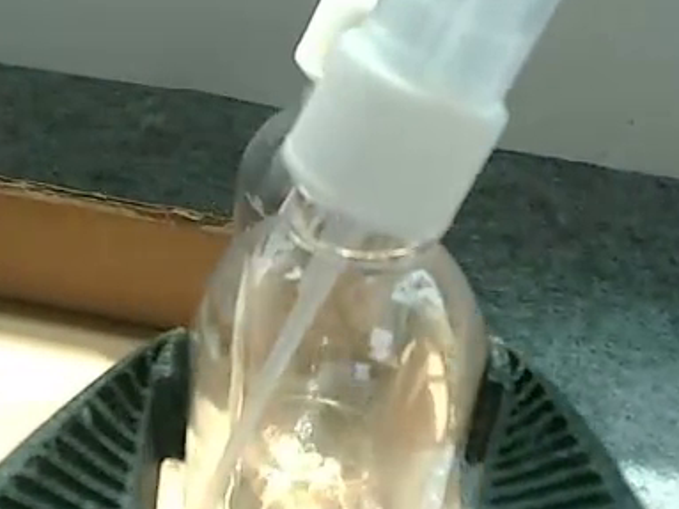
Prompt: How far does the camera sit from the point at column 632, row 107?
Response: Around 323 millimetres.

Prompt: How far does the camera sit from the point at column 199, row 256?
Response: Around 211 millimetres.

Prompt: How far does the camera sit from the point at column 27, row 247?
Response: Around 214 millimetres.

